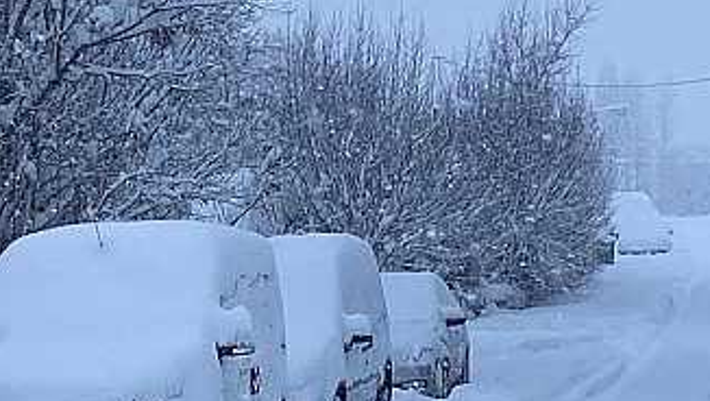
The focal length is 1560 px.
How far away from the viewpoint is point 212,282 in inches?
422

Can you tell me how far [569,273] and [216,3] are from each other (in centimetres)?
2574

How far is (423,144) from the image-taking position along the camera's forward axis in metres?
28.8

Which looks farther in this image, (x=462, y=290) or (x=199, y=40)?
(x=462, y=290)

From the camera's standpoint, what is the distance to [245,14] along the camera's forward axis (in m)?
18.4

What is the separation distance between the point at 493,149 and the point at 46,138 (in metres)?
18.5

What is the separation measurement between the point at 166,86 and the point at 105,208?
1631 mm

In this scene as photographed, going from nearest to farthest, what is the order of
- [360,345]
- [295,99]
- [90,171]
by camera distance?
[360,345], [90,171], [295,99]

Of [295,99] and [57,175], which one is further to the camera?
[295,99]

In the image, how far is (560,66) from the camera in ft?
125

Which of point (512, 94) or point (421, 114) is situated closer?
point (421, 114)

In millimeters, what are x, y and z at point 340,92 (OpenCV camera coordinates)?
(-258, -1985, 28820)

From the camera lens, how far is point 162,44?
1802 centimetres

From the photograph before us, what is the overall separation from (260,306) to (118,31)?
6.48 meters

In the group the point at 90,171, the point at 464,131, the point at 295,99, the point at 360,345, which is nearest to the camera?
the point at 360,345

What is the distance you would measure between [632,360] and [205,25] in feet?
31.9

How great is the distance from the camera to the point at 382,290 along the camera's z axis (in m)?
15.7

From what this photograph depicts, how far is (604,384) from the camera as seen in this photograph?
64.5 feet

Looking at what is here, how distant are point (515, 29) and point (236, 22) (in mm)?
19316

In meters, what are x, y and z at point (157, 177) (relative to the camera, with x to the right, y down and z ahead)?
(-2.30, -0.26, 18.28)

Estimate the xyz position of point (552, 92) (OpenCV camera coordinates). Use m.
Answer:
(4.74, -2.59, 37.42)

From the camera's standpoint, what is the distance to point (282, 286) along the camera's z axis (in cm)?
1403

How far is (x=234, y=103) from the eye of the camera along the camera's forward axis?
2120cm
